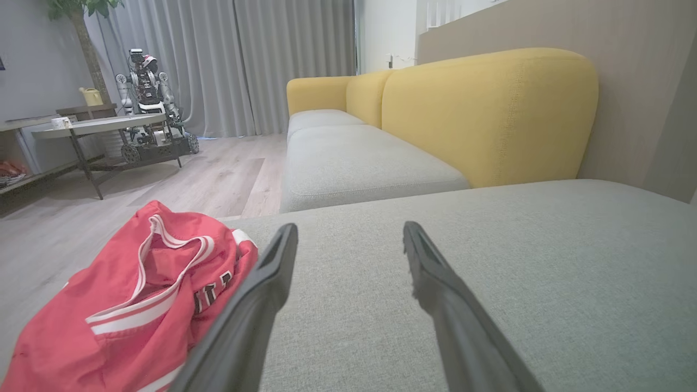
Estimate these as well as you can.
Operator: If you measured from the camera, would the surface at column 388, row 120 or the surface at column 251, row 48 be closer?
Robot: The surface at column 388, row 120
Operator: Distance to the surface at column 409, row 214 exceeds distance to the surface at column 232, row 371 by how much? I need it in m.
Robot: 0.42 m
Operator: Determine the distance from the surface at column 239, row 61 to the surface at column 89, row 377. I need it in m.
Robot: 3.89 m
